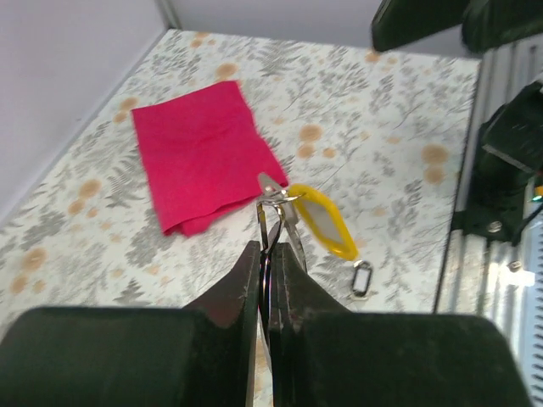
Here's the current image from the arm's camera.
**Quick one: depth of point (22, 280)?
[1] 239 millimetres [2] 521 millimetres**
[2] 521 millimetres

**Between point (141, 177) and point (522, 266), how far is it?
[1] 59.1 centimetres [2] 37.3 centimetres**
[1] 59.1 centimetres

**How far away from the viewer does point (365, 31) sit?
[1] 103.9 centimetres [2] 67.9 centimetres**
[2] 67.9 centimetres

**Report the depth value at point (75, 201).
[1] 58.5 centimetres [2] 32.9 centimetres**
[1] 58.5 centimetres

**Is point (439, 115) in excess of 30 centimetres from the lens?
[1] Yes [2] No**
[1] Yes

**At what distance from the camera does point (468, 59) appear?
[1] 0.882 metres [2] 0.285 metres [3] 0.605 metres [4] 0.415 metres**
[3] 0.605 metres

